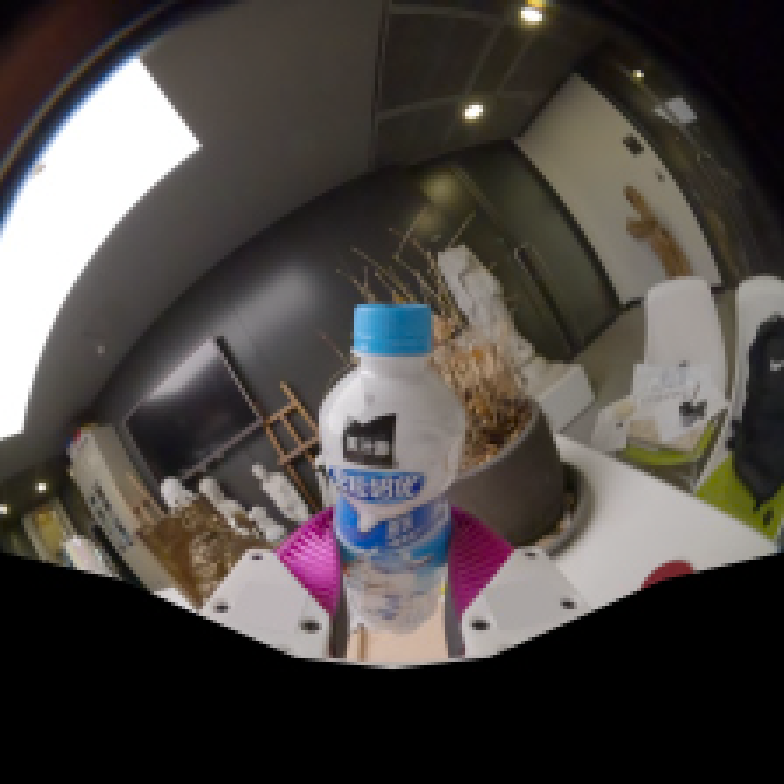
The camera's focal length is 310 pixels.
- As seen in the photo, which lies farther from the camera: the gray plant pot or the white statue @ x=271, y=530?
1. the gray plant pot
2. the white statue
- 2. the white statue
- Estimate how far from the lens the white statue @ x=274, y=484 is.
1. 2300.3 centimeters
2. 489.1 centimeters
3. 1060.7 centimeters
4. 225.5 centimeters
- 4. 225.5 centimeters
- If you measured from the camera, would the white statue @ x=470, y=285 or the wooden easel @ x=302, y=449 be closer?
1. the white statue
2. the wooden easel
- 1. the white statue
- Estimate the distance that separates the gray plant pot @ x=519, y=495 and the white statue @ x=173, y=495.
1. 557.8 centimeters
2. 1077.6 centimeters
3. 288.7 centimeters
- 3. 288.7 centimeters
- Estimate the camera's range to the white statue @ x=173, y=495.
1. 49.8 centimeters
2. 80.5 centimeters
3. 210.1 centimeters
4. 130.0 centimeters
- 3. 210.1 centimeters
